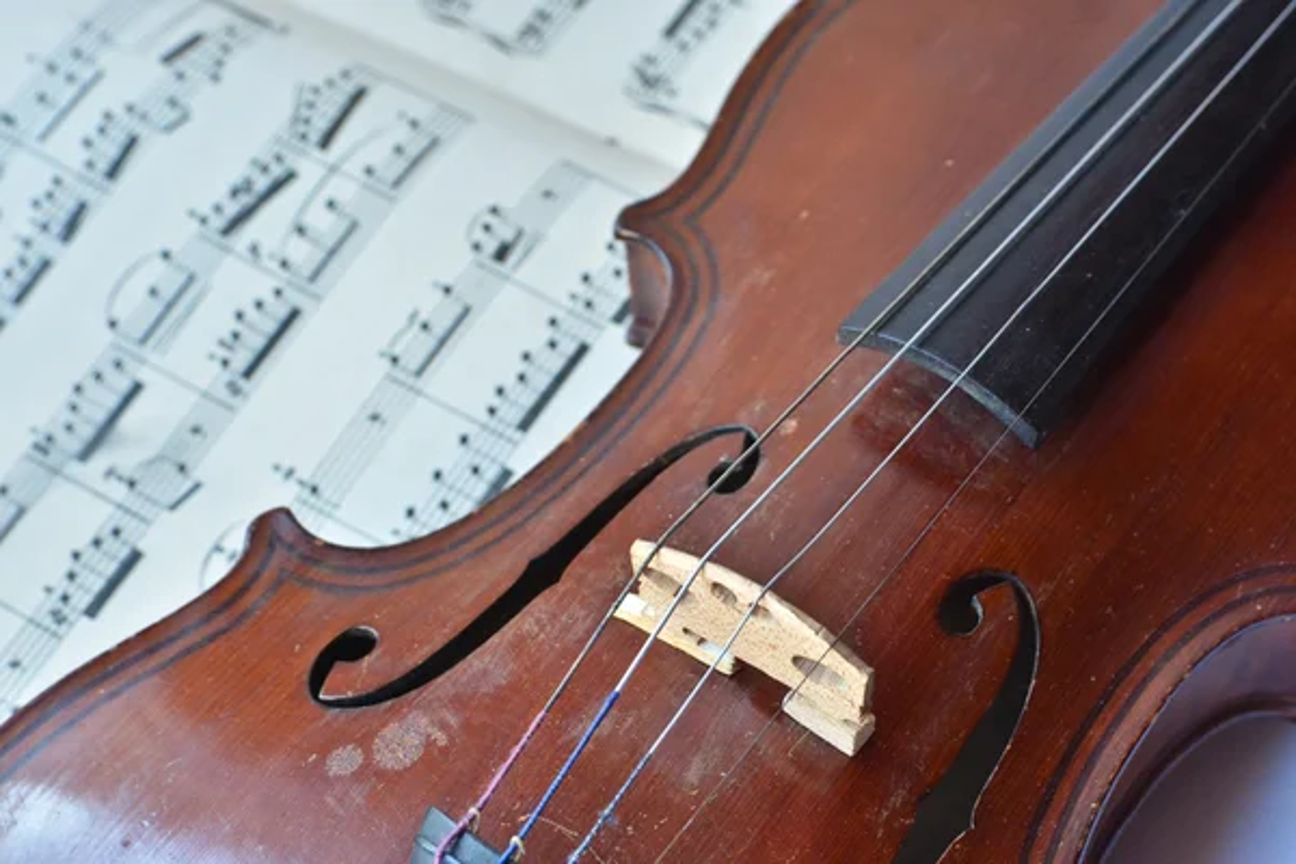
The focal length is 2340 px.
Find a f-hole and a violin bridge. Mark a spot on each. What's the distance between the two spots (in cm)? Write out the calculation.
F-hole: at (523, 586), depth ≈ 34.9 cm
Violin bridge: at (757, 644), depth ≈ 33.0 cm
Difference across the image ≈ 3.5 cm
Depth difference = 34.9 − 33.0 = 1.9 cm
Straight-line distance = √(difference across the image² + depth difference²) = √(3.5² + 1.9²) = 4.0 cm
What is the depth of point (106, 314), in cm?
44.8
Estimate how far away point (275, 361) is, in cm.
44.2
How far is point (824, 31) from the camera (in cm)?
41.5
